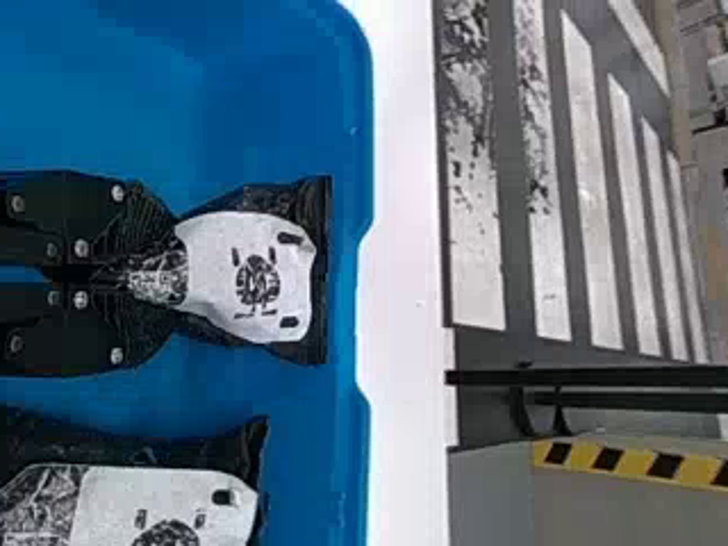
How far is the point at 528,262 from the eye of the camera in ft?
7.832

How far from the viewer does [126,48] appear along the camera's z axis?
0.796ft

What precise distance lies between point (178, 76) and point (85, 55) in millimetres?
48

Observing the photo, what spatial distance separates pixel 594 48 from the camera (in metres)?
3.828

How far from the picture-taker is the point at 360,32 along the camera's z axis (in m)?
0.270

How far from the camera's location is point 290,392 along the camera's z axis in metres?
0.242

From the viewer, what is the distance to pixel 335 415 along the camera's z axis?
0.228 m

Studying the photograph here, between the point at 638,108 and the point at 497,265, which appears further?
the point at 638,108

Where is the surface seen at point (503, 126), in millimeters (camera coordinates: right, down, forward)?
(665, -704, 2401)

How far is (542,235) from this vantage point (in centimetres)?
255.8

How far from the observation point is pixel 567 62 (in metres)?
3.278

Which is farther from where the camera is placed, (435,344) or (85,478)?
(435,344)

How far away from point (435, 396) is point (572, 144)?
310.5 centimetres

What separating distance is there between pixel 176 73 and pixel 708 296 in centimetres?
658.7

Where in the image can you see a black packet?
[253, 276]

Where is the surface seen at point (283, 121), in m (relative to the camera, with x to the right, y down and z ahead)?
(-0.047, -0.088, 0.283)

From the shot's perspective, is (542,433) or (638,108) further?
(638,108)

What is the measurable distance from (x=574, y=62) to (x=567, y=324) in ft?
6.153
